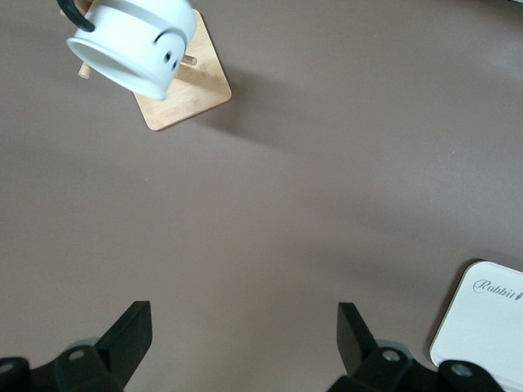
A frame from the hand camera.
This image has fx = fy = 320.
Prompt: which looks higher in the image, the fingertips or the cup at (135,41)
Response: the cup at (135,41)

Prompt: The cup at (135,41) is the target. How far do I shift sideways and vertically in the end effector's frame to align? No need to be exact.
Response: left: 9cm / up: 18cm

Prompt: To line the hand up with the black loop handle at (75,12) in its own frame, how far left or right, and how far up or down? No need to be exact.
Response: left: 13cm / up: 19cm

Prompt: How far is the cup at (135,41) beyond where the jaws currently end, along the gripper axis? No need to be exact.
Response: roughly 11cm

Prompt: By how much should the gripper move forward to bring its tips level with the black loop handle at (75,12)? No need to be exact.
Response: roughly 8cm

